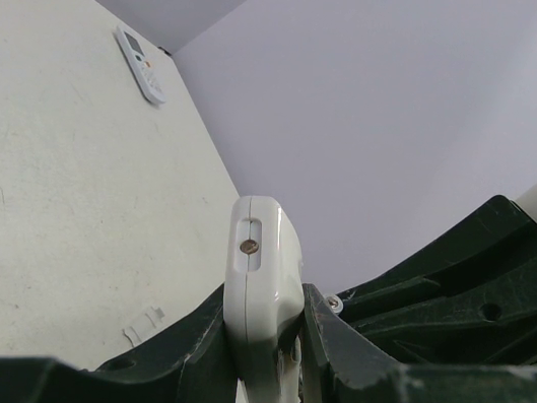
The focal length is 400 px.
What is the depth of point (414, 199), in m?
0.79
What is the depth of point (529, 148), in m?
0.73
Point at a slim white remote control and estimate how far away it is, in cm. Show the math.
Position in the image: (140, 66)
Edges: (121, 26), (159, 104)
Size in the image = √((159 - 121)² + (104 - 26)²) = 87 px
Actual size ≈ 15.3 cm
Distance from the camera = focal length · actual size / size in the image = 400 · 15.3 / 87 = 70.3 cm
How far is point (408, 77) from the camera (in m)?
0.79
